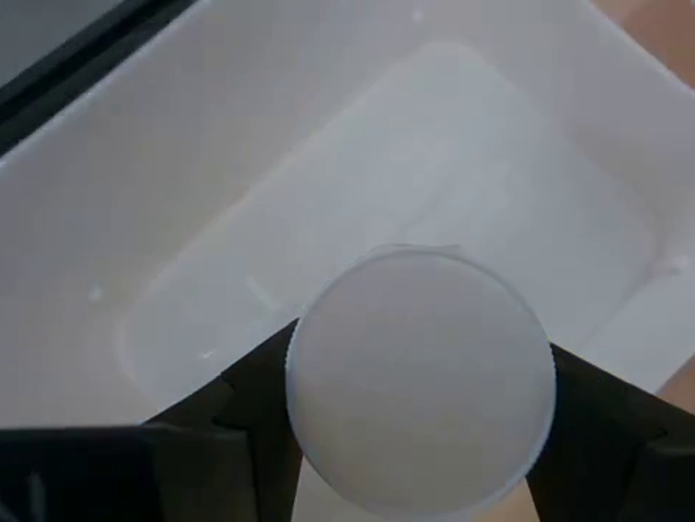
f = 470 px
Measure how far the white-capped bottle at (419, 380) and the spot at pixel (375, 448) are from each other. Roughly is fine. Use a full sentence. The direct distance between the white-capped bottle at (419, 380) and the spot at pixel (375, 448) works out to 1 cm.
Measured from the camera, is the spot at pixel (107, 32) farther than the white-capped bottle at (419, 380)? yes
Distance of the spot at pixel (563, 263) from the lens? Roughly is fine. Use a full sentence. The camera sees the spot at pixel (563, 263) at a depth of 17 cm.
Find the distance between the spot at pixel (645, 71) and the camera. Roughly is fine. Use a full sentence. The camera depth at the spot at pixel (645, 71) is 18 cm.
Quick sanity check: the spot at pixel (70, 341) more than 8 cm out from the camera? yes
